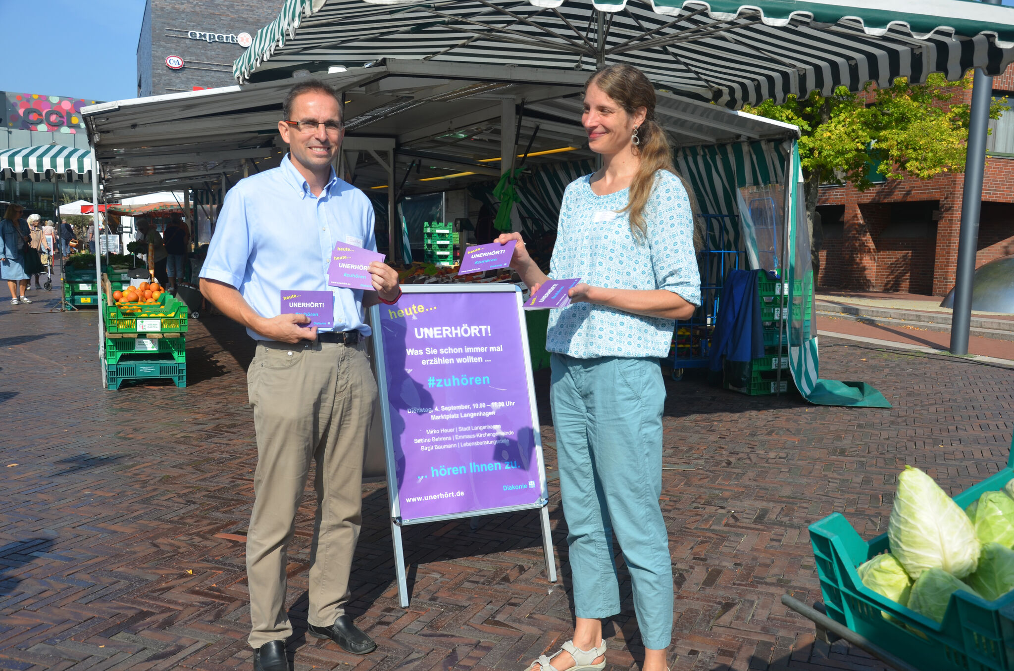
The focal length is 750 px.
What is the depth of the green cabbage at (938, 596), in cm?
161.1
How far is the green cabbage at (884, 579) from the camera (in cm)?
171.1
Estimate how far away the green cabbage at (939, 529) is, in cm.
171.3
